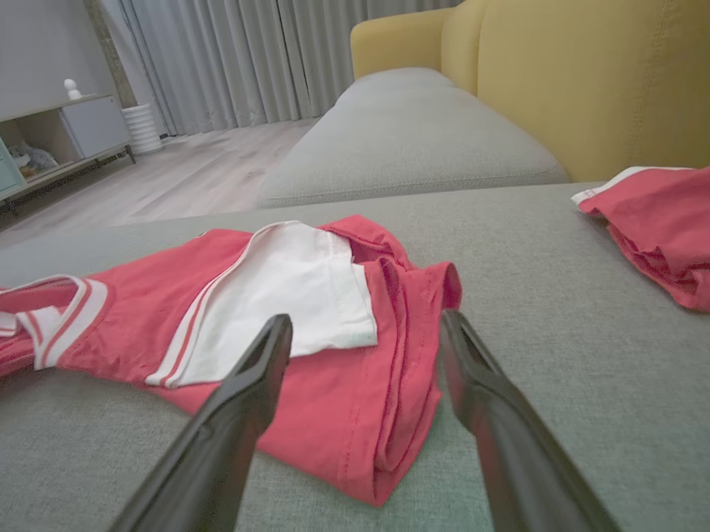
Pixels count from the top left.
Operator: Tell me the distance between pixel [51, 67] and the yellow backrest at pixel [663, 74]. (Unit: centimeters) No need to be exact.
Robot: 354cm
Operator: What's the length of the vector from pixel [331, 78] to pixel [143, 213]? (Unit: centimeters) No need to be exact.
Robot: 245cm
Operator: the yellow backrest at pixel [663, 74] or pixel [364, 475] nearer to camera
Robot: pixel [364, 475]
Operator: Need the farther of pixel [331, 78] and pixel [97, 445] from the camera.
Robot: pixel [331, 78]
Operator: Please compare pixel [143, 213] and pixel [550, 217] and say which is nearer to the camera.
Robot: pixel [550, 217]
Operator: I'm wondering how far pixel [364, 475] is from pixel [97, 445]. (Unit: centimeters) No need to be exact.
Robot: 15cm
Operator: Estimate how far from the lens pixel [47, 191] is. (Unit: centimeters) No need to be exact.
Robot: 253cm
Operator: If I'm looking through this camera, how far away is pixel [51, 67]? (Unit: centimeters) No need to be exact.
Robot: 264cm
